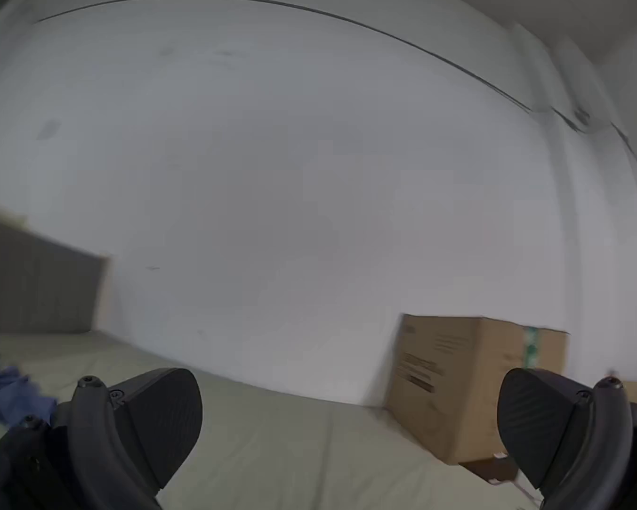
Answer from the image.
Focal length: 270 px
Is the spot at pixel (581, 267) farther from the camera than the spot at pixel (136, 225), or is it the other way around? the spot at pixel (581, 267)
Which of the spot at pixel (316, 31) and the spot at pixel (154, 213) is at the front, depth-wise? the spot at pixel (154, 213)
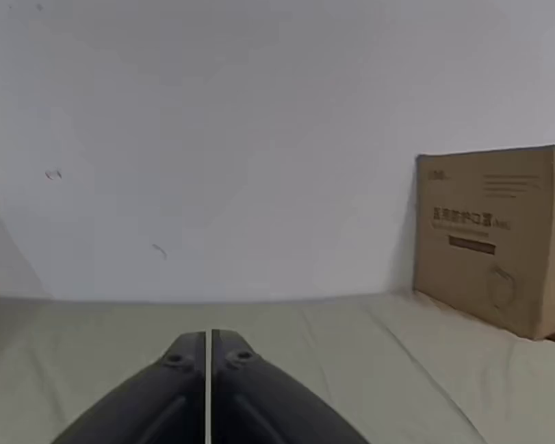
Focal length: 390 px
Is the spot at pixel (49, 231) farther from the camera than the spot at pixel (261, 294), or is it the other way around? the spot at pixel (261, 294)
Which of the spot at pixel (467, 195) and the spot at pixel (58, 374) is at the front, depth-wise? the spot at pixel (58, 374)
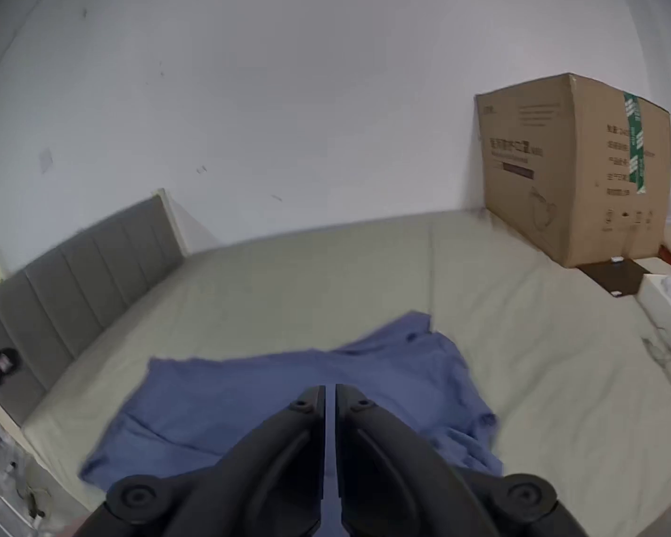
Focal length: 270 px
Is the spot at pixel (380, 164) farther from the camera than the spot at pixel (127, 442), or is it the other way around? the spot at pixel (380, 164)
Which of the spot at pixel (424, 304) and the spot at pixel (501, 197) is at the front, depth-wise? the spot at pixel (424, 304)
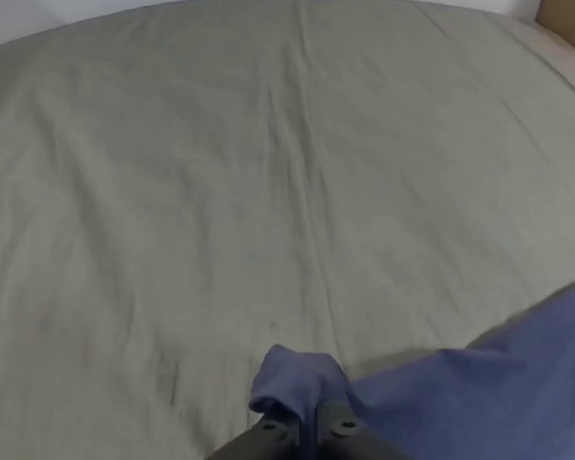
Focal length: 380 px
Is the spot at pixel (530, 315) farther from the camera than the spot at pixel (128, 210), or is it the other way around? the spot at pixel (128, 210)
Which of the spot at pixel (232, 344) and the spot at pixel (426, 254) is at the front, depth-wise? the spot at pixel (232, 344)
